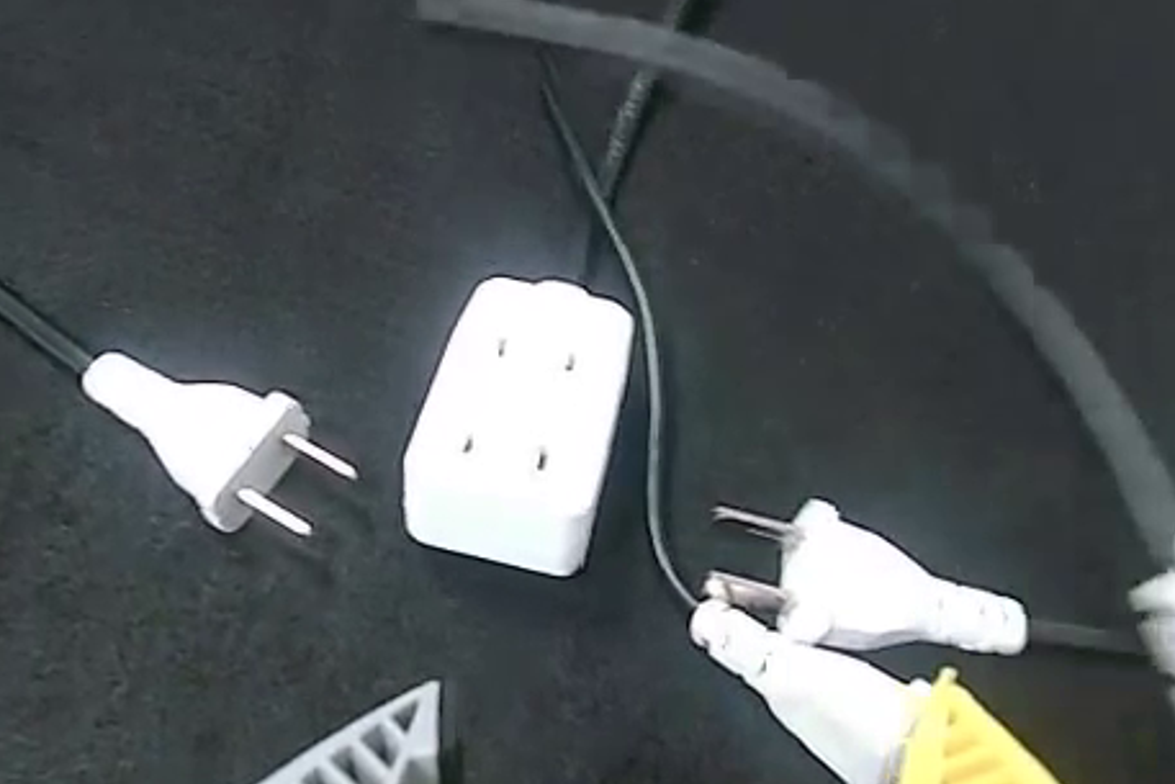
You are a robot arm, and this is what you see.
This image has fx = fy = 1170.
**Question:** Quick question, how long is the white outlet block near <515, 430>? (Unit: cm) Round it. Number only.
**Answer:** 5

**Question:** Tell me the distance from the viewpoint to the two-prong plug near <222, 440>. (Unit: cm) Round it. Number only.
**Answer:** 19

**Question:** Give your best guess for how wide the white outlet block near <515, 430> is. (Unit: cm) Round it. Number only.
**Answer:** 3

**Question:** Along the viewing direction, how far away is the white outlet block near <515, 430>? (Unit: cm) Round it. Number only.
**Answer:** 19

